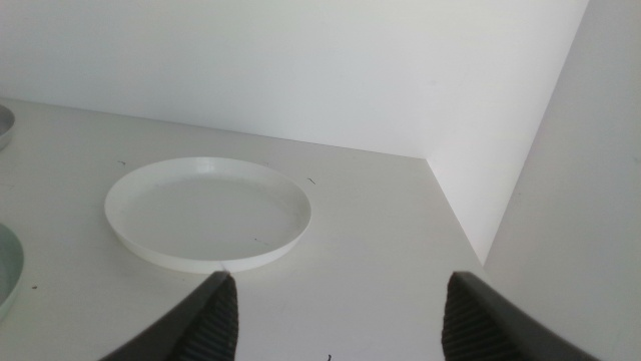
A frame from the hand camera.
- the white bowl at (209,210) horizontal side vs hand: Left.
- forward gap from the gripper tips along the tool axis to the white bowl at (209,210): 31 cm.
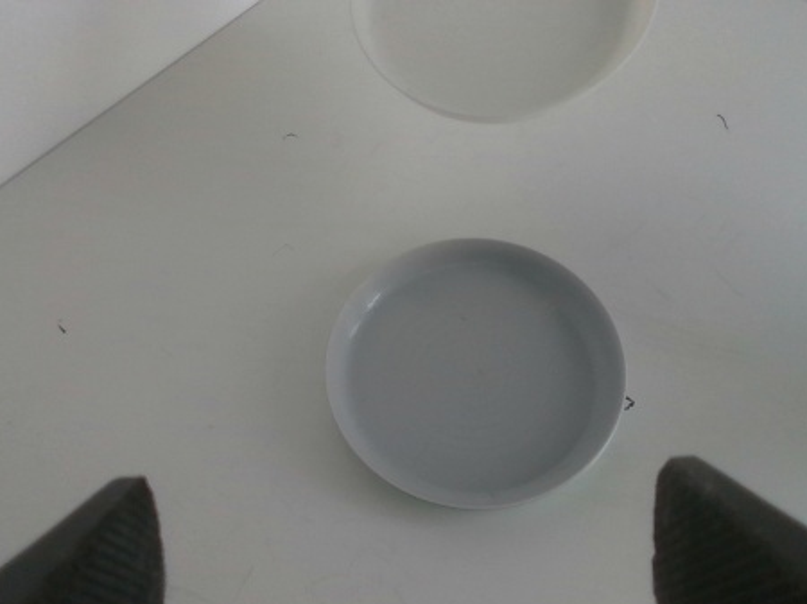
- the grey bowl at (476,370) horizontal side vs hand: Right.
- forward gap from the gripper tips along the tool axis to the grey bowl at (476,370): 38 cm.
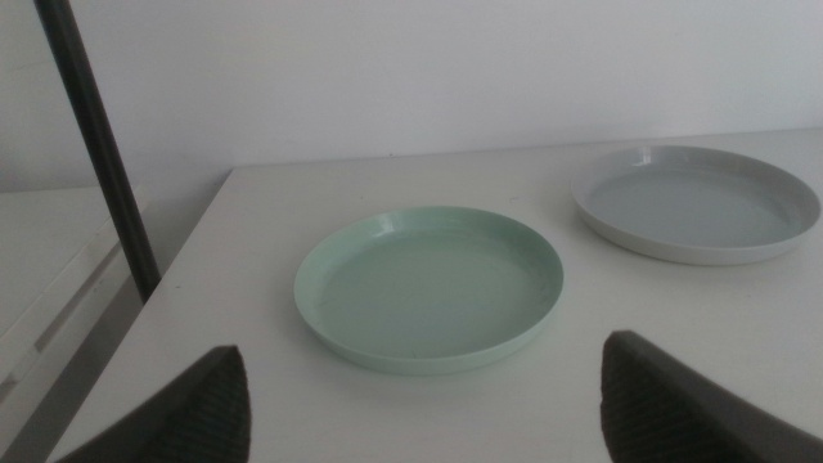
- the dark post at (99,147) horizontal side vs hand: Left.
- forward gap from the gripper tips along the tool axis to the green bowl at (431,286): 29 cm.
